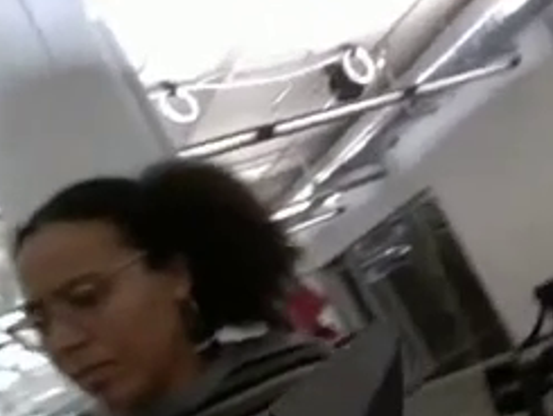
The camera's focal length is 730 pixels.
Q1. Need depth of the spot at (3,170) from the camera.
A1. 2788 mm

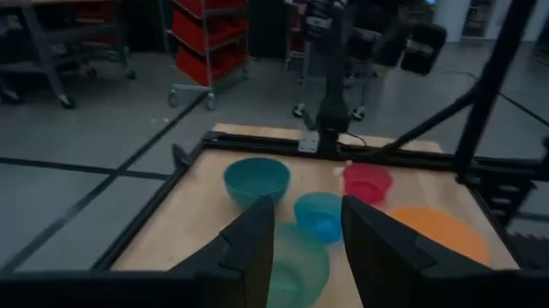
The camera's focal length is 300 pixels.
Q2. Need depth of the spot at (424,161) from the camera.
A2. 822 mm

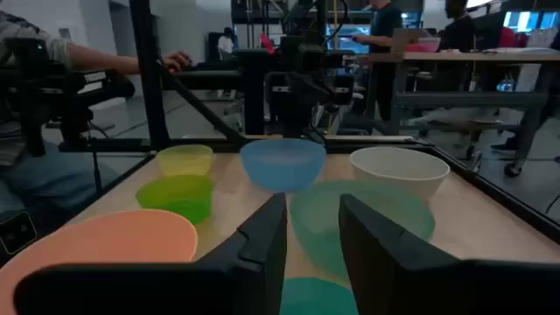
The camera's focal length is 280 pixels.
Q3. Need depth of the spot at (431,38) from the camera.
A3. 1841 mm

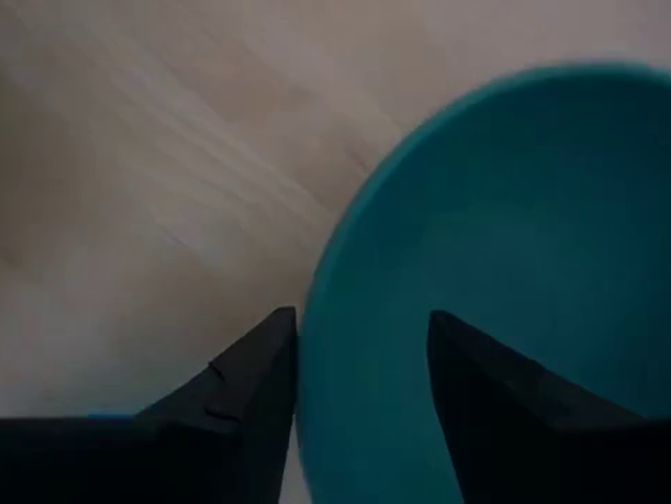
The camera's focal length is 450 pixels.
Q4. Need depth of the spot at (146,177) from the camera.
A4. 156 mm

